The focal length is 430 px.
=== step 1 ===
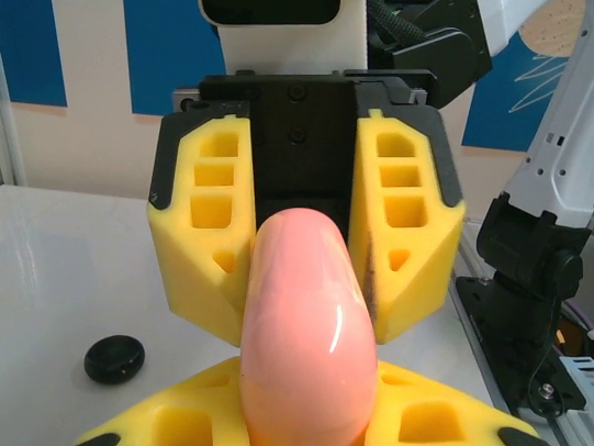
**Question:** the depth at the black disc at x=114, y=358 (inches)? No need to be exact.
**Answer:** 15

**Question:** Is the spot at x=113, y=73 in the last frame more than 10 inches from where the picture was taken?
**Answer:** Yes.

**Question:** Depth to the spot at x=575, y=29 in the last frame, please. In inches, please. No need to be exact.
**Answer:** 24

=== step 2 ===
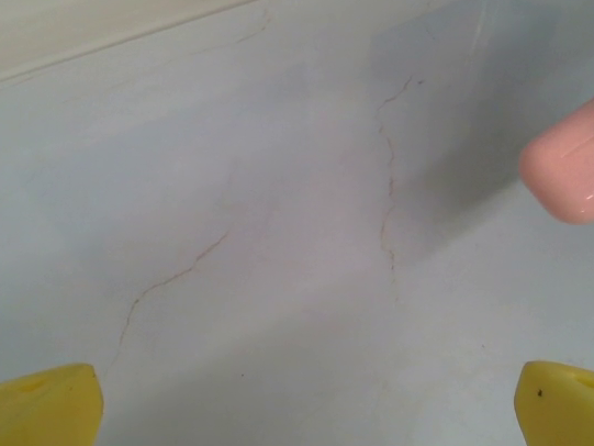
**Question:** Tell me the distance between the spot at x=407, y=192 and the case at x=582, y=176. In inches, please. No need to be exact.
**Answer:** 5

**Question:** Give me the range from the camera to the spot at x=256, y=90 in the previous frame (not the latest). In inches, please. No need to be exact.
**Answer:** 6

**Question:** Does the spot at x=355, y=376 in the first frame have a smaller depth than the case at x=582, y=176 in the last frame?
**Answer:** Yes.

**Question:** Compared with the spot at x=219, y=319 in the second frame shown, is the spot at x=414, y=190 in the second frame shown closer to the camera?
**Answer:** No.

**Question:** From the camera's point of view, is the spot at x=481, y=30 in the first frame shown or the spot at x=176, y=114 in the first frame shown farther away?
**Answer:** spot at x=481, y=30 in the first frame shown

